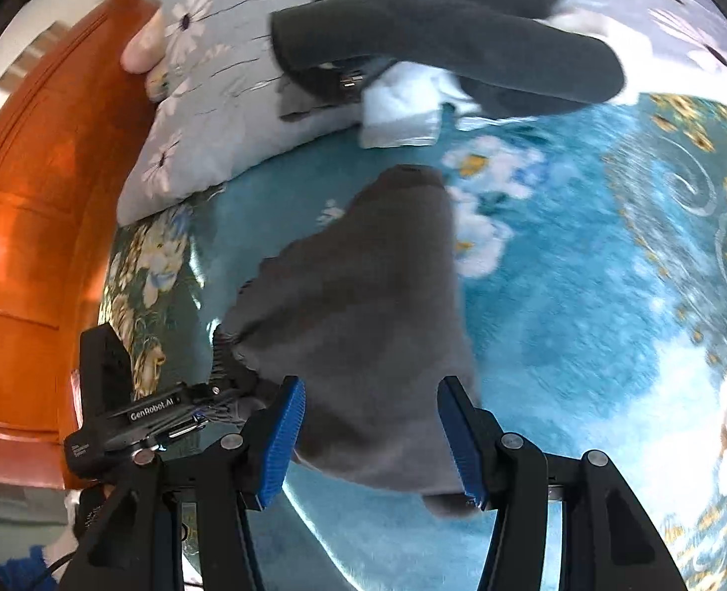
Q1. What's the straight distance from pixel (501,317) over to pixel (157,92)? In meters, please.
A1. roughly 1.079 meters

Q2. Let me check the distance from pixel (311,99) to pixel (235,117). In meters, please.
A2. roughly 0.131 meters

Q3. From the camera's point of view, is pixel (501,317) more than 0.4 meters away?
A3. no

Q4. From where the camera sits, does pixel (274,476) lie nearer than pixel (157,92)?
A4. yes

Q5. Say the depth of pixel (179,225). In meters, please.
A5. roughly 0.449 meters

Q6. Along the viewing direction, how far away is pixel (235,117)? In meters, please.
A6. roughly 0.343 meters

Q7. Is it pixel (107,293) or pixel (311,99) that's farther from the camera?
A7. pixel (107,293)

